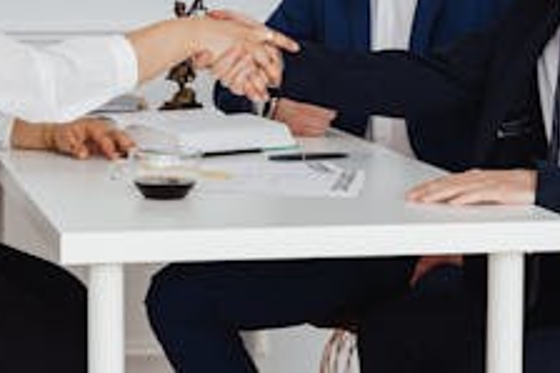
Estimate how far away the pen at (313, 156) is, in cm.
287.3
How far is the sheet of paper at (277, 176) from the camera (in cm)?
258.8
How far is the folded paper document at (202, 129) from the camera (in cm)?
293.4
